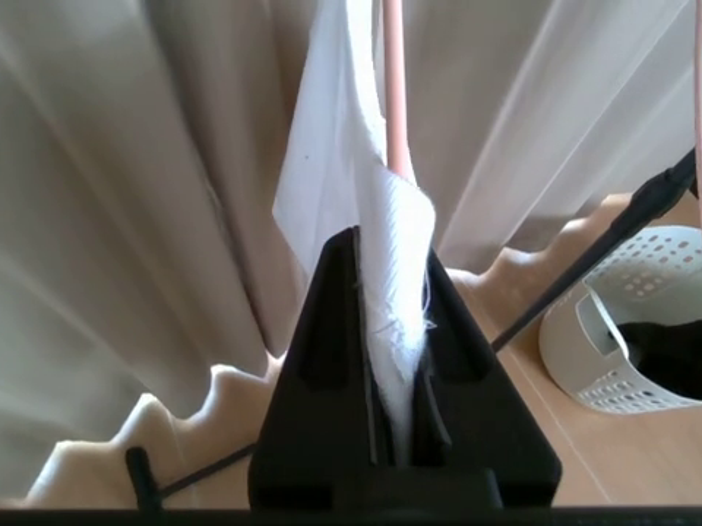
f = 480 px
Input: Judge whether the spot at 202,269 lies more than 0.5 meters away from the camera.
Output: yes
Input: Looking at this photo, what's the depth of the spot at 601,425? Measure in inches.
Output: 45.0 inches
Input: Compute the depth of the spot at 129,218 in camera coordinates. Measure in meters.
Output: 0.522 meters
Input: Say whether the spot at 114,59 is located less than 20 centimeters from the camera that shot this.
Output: no
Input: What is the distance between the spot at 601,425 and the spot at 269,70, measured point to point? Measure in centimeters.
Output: 113.0 centimeters
